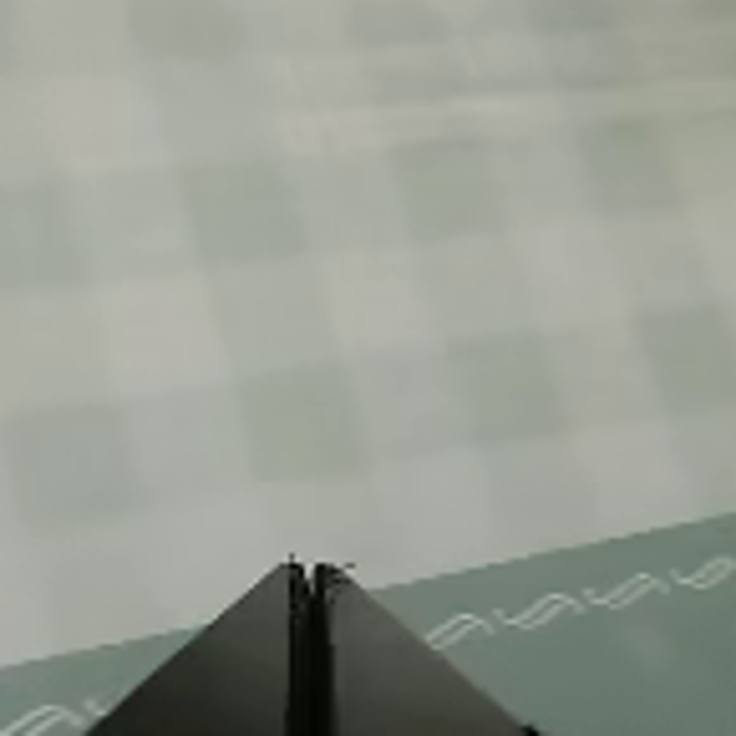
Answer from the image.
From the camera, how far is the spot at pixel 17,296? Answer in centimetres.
39.6 centimeters.
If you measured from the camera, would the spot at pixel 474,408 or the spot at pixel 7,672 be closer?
The spot at pixel 7,672.
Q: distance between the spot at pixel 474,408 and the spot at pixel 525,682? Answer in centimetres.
9.6 centimeters.
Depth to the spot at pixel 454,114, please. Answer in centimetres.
46.7 centimeters.
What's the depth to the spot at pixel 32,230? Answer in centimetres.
40.3 centimeters.
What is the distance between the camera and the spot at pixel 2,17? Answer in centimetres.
42.2 centimeters.
